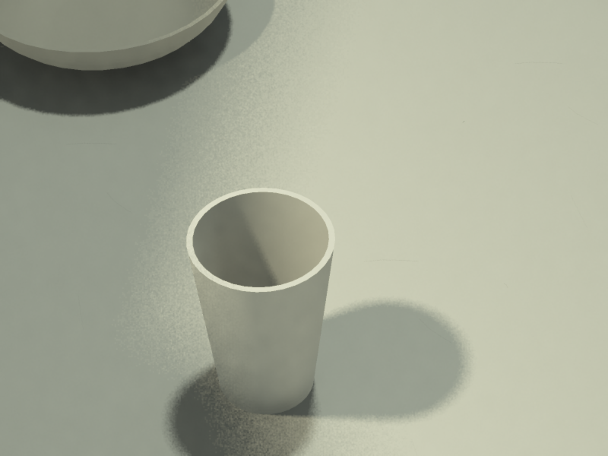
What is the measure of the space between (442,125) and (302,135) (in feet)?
0.290

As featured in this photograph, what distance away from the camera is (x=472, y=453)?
0.766 m

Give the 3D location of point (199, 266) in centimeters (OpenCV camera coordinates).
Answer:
(-4.9, 1.8, 71.8)

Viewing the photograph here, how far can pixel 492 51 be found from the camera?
1.003 m

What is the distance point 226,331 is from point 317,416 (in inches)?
3.11

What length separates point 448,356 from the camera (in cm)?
81.2

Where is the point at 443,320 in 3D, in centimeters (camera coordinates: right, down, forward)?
(7.6, 5.0, 83.1)

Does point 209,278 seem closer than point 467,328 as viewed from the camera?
Yes

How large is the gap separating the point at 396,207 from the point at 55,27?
11.08 inches

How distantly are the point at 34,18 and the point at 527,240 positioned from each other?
37.6 cm

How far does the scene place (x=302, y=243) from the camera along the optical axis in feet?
2.512

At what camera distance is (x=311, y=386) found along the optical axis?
793 millimetres

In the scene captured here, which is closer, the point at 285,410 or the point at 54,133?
the point at 285,410

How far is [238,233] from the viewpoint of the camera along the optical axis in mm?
768

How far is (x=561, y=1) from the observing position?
1.043 metres

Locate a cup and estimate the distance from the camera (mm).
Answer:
(262, 320), 723 mm

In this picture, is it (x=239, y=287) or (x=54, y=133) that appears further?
(x=54, y=133)

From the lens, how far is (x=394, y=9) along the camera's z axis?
1038mm
